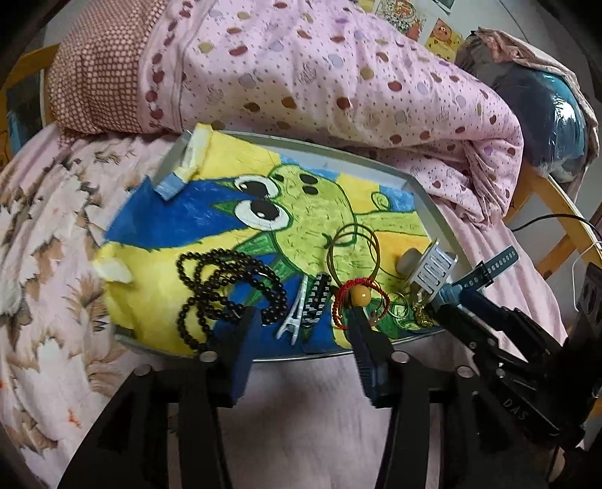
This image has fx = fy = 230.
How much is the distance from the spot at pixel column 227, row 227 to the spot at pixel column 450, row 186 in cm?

39.5

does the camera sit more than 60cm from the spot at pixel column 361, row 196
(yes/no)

No

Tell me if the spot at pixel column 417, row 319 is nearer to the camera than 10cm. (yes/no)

No

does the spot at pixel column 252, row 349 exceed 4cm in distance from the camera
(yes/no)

Yes

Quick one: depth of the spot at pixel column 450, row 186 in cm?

35.7

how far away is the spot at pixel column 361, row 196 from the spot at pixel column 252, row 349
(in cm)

25.5

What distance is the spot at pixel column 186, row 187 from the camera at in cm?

21.2

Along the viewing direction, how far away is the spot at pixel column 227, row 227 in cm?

20.0

